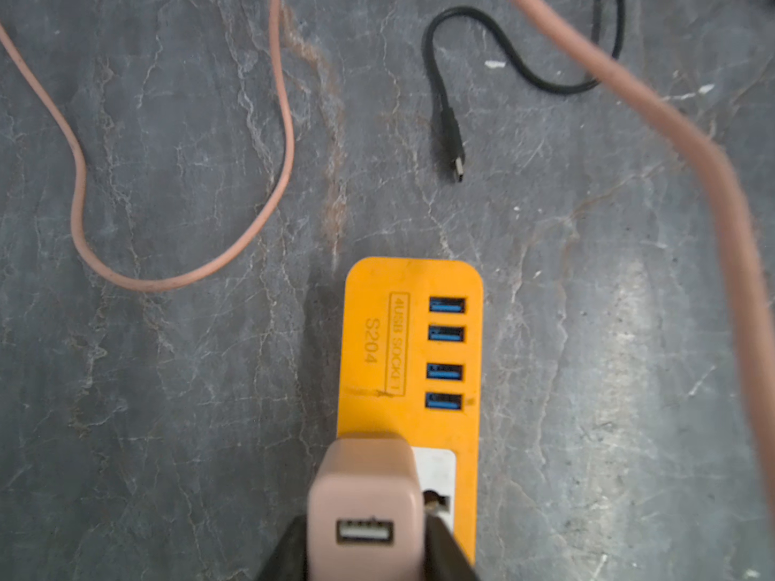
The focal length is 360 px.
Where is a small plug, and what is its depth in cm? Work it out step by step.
Position in the image: (452, 132)
Opposite edges: (447, 107), (459, 181)
Apparent span = √((459 - 447)² + (181 - 107)²) = 75 px
Real span ≈ 3.2 cm
Distance = focal length × real span / apparent span = 360 × 3.2 / 75 = 15.4 cm
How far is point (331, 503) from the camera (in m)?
0.078
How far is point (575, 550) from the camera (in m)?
0.145
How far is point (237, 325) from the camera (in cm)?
16.1
